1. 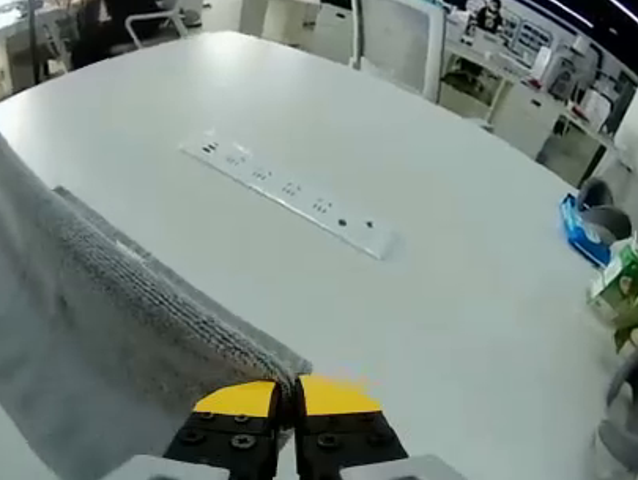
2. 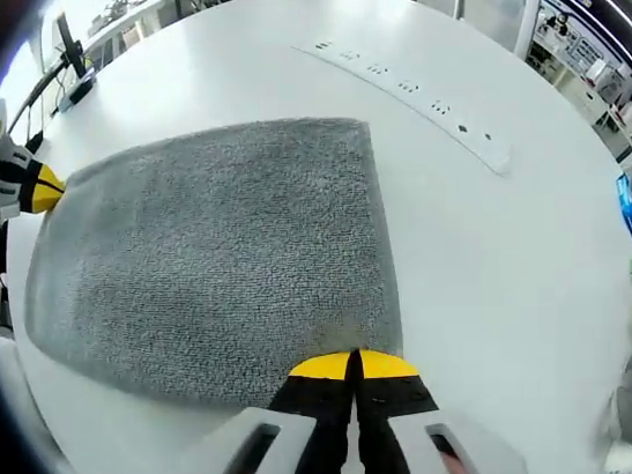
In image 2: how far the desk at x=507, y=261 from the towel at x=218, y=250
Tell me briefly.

Around 195 mm, point to point.

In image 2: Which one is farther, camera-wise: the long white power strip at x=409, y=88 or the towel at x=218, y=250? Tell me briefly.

The long white power strip is deeper.

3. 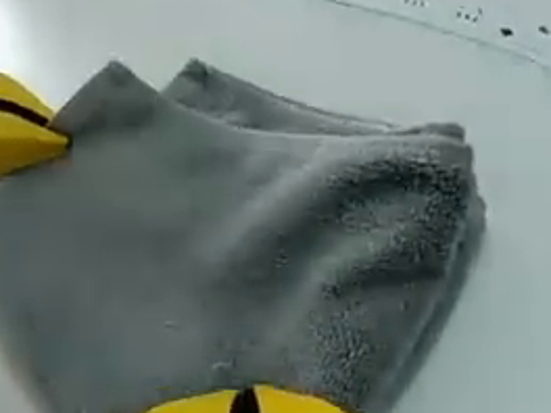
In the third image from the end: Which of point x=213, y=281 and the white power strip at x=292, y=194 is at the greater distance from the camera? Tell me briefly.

The farther one is the white power strip at x=292, y=194.

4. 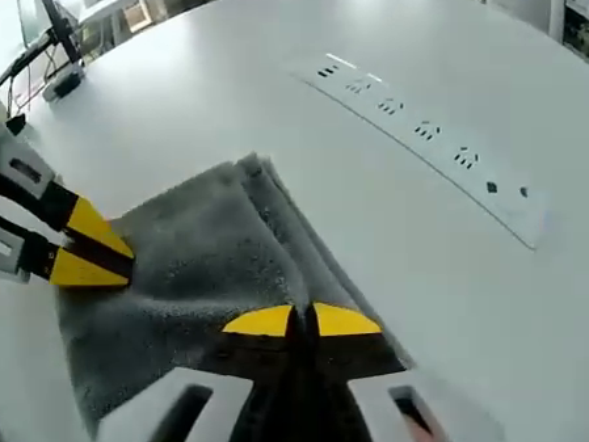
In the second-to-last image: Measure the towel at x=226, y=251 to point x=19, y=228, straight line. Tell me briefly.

Somewhere around 89 mm.

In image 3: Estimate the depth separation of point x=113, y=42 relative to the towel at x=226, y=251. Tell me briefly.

Something like 180 mm.

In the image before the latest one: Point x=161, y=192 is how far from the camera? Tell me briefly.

165 mm.

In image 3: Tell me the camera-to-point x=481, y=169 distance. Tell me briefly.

Point x=481, y=169 sits about 204 mm away.

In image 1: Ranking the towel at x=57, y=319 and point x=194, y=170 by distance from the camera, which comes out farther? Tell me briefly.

Point x=194, y=170 lies farther out.

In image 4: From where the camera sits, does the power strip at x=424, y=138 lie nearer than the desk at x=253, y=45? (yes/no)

yes

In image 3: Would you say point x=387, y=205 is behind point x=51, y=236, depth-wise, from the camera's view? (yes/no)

no

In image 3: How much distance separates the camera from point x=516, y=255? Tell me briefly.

Depth: 175 mm.

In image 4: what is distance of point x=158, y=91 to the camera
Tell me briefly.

288 mm or so.

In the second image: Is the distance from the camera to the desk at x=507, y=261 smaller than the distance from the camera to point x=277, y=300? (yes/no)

no

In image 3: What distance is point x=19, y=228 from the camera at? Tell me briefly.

Point x=19, y=228 sits about 159 mm away.

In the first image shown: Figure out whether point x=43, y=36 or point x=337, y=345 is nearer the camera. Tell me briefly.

I'd say point x=337, y=345.

